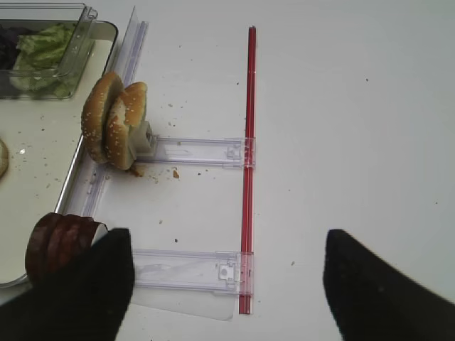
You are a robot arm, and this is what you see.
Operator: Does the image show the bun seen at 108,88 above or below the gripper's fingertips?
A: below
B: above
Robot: B
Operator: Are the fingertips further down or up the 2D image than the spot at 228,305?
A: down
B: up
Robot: B
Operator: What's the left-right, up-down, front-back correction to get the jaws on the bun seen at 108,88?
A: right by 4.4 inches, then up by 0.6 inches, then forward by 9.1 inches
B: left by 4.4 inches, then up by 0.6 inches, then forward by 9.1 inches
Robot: B
